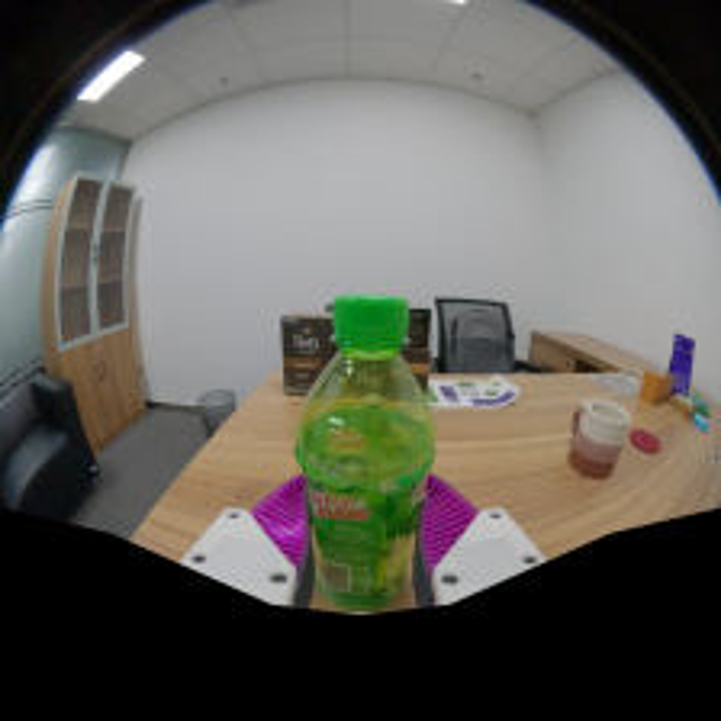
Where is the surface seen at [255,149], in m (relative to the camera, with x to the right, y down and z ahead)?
(-0.736, -1.447, 1.423)

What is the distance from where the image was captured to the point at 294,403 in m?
0.482

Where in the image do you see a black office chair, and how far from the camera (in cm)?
(474, 333), 122.7 cm

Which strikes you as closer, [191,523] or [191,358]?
[191,523]

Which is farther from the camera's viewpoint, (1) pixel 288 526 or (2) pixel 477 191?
(2) pixel 477 191

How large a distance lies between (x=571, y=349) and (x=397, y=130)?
5.501 feet

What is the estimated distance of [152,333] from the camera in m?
1.789

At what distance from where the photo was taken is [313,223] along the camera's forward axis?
5.182 feet

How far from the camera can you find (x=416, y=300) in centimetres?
169.9

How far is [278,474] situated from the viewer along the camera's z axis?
0.288 meters

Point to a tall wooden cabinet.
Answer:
(101, 307)

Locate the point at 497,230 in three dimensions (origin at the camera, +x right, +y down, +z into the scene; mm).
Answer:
(890, -849, 1559)

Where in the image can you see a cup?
(603, 436)

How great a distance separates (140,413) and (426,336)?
2593 millimetres

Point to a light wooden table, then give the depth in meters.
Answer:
(548, 484), 0.249 meters

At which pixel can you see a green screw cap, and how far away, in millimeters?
(371, 323), 89 millimeters

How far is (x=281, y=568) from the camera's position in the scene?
0.062 metres

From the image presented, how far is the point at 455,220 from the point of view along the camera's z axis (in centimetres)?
155.5

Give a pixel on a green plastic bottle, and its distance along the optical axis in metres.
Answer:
(365, 452), 0.086 metres

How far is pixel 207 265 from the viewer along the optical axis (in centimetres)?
165.3

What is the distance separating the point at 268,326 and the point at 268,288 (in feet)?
0.825

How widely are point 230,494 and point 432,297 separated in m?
1.642
